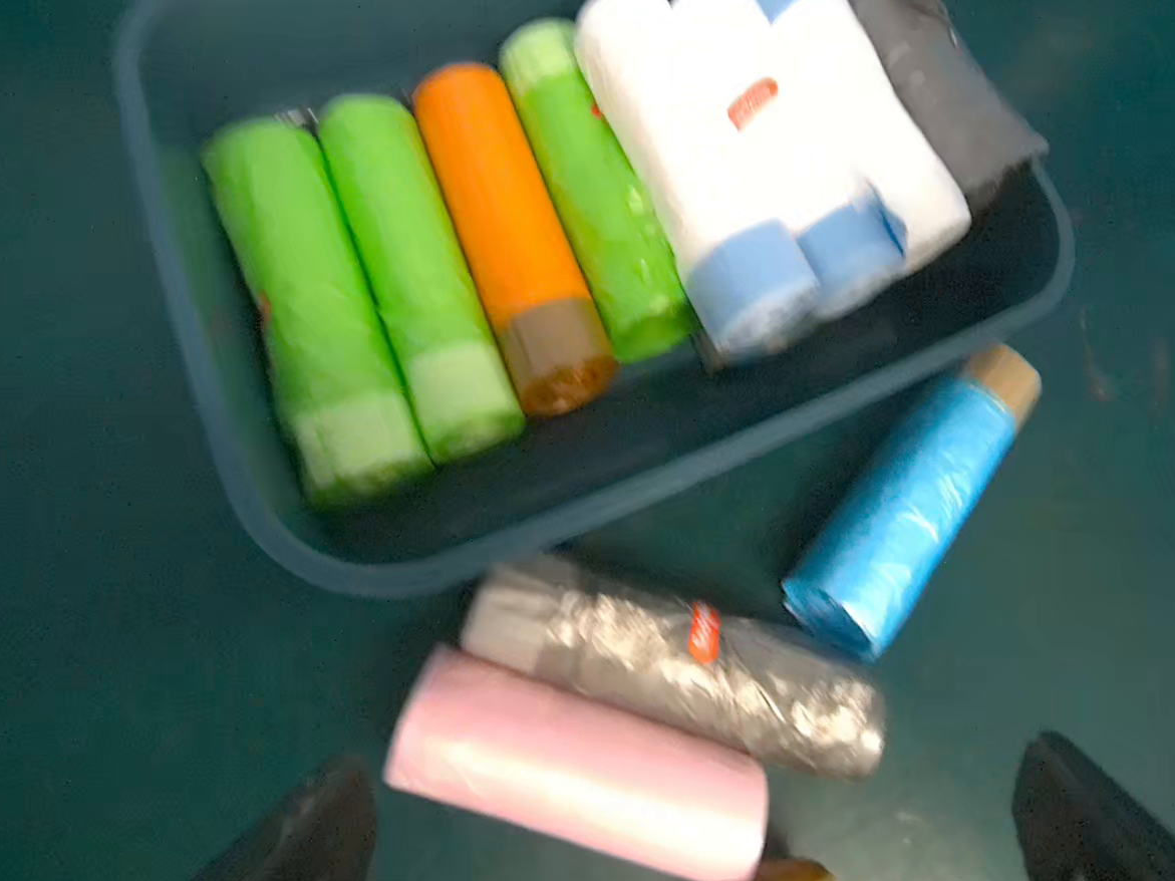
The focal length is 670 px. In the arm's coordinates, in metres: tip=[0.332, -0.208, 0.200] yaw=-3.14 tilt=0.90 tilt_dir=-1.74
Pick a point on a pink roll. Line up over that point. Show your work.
Pink roll: pixel (580, 770)
Where the gripper would land: (588, 720)
Error right in the picture: about -0.001 m
Error up in the picture: about -0.014 m
Picture right, in the arm's axes = (cos(yaw), sin(yaw)) = (cos(-3.14), sin(-3.14)) = (-1.000, -0.002)
Picture up, in the arm's axes = (-sin(yaw), cos(yaw)) = (0.002, -1.000)
Move = error right * picture right + error up * picture up = -0.001 * (-1.000, -0.002) + (-0.014) * (0.002, -1.000) = (0.001, 0.014) m
Goal = tip + move = (0.332, -0.208) + (0.001, 0.014) = (0.333, -0.194) m
Distance to move = sqrt(0.001^2 + 0.014^2) = 0.014 m
Already lined up (within 0.02 m)? 0.014 < 0.02, so yes
